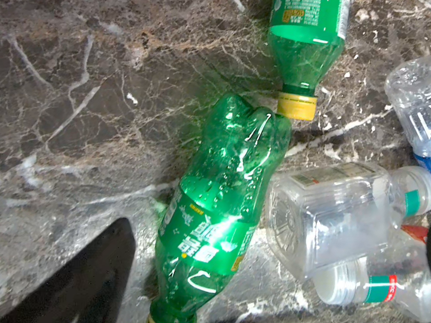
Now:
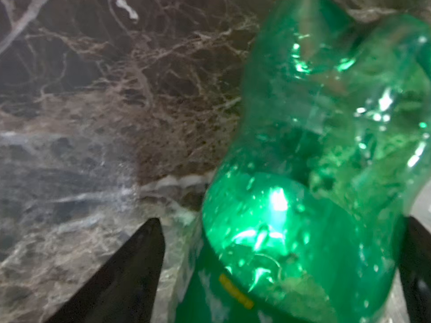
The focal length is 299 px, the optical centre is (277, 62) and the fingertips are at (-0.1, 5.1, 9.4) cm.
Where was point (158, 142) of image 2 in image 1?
[145, 166]
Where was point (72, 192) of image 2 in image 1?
[97, 197]
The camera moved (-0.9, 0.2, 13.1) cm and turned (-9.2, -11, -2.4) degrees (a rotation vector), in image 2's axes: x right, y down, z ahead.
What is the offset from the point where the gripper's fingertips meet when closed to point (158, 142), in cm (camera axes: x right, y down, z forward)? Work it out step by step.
Same point in image 1: (145, 166)
Lens distortion: small
With the camera's turn undone = (145, 166) rotated by (9.2, 11, 2.4) degrees = (210, 106)
Parallax in x = 210 - 158 = 52 px
Pixels from centre = 210 - 277 = -67 px
Depth = (focal length · move right - pixels from centre · move ahead) / parallax = (299 · (-0.9) - (-67) · 13.1) / 52 = (-269.1 - (-877.7)) / 52 = 608.6 / 52 = 11.7 cm
Right of the camera ≈ -4.7 cm
Down from the camera ≈ 2.9 cm
Offset = (right, down, depth) - fingertips = (-4.7, 2.9, 11.7) - (-0.1, 5.1, 9.4) = (-4.6, -2.2, 2.3) cm
If I closed now, would that point be between the fingertips? no
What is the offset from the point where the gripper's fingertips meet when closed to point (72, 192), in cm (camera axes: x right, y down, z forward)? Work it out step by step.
Same point in image 1: (97, 197)
Lens distortion: small
With the camera's turn undone = (97, 197) rotated by (9.2, 11, 2.4) degrees = (171, 128)
Parallax in x = 171 - 72 = 99 px
Pixels from centre = 171 - 277 = -106 px
Depth = (focal length · move right - pixels from centre · move ahead) / parallax = (299 · (-0.9) - (-106) · 13.1) / 99 = (-269.1 - (-1388.6)) / 99 = 1119.5 / 99 = 11.3 cm
Right of the camera ≈ -7.8 cm
Down from the camera ≈ 4.6 cm
Offset = (right, down, depth) - fingertips = (-7.8, 4.6, 11.3) - (-0.1, 5.1, 9.4) = (-7.7, -0.5, 1.9) cm
If I closed now, would that point be between the fingertips? no
